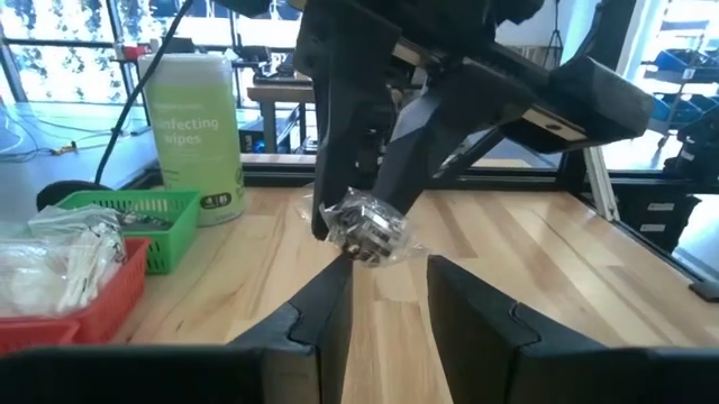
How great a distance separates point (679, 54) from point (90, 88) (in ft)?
19.75

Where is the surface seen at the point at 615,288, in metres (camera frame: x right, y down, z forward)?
(0.276, 0.091, 0.392)

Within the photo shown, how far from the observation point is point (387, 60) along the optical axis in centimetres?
11.8

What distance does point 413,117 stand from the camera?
14.4 centimetres

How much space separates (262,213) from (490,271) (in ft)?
1.06

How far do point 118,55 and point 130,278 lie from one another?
4.58 m

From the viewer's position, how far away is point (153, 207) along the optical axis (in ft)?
1.50

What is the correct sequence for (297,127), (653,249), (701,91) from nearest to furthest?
(653,249) → (297,127) → (701,91)

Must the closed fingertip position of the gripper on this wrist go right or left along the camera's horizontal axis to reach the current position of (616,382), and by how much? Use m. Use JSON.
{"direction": "right", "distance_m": 0.017}

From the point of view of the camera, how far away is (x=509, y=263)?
433 millimetres

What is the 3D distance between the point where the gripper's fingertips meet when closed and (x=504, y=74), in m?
0.09

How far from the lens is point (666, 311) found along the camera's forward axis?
0.36 metres

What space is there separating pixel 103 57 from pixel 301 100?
338.6 cm

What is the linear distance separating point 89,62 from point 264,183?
456.1 centimetres

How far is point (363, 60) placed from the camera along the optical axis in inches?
4.64

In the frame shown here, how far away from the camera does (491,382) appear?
6.6 cm

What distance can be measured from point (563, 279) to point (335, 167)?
377 mm

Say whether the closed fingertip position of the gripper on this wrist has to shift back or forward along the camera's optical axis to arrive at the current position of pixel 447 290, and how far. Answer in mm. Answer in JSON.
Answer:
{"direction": "back", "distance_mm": 23}

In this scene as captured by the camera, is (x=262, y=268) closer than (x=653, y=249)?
Yes

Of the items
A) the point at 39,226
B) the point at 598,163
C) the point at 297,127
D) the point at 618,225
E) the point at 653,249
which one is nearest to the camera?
the point at 39,226

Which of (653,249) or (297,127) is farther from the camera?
(297,127)

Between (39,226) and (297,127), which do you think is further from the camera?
(297,127)

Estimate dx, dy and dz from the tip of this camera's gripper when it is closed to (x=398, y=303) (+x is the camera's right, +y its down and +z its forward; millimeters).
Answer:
(26, 78, 252)

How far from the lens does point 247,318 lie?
33.7cm

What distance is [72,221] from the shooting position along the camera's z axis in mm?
292

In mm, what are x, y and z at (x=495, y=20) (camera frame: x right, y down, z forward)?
(48, -67, 130)

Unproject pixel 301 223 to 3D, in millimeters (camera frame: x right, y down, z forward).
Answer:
(-84, 26, 508)
